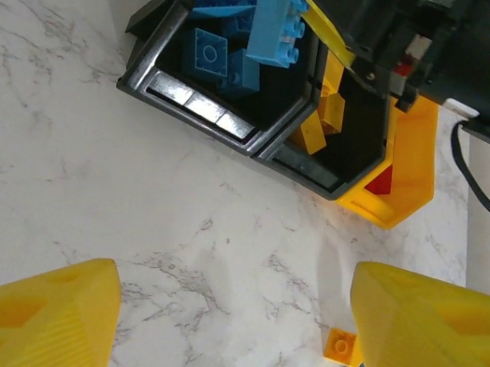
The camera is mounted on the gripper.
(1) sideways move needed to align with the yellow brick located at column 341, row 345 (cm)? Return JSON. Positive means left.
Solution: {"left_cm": -11.2}
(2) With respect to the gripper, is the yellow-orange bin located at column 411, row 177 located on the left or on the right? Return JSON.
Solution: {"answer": "right"}
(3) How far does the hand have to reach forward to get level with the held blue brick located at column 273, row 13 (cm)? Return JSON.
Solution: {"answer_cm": 16.5}
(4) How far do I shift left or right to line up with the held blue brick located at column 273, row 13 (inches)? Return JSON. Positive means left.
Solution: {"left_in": -0.8}
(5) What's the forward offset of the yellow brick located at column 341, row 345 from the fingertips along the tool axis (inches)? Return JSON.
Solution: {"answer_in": 6.9}
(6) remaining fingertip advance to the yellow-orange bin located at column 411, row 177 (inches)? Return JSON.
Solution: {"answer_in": 12.2}
